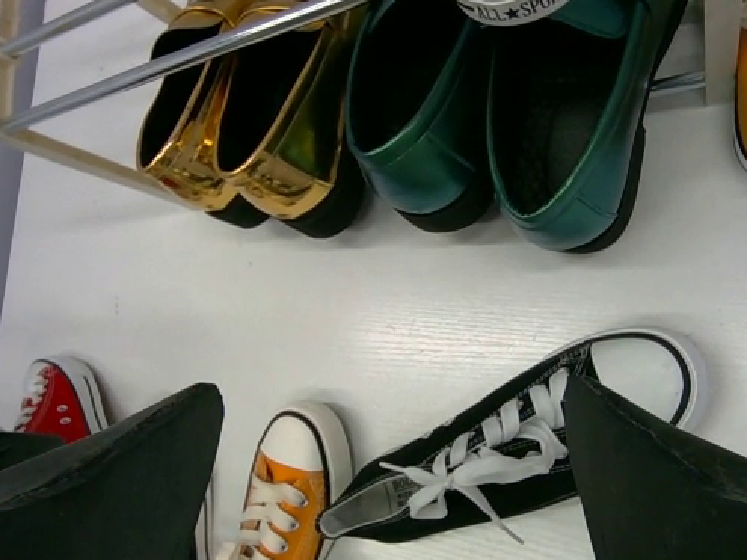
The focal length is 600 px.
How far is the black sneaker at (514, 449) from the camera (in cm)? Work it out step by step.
Real size: about 7.6 cm
Edges: (483, 398), (547, 504)
Apparent size = sqrt((547 - 483)^2 + (504 - 398)^2) = 124 px
Depth = focal length * real size / apparent size = 600 * 7.6 / 124 = 36.8 cm
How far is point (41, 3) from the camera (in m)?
0.751
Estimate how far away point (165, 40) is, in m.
0.433
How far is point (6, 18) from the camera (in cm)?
41.5
